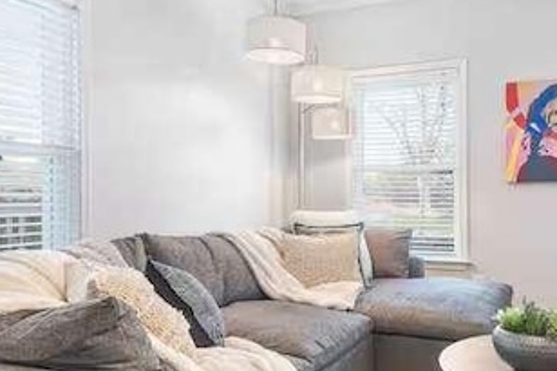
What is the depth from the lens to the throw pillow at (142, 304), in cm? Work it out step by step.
Opposite edges: (97, 267), (197, 347)
True size across the line of sight ≈ 40.1 cm
Size in pixels = √((197 - 97)² + (347 - 267)²) = 128 px
Focal length ≈ 570 px
Depth = focal length · true size / size in pixels = 570 · 40.1 / 128 = 178.6 cm
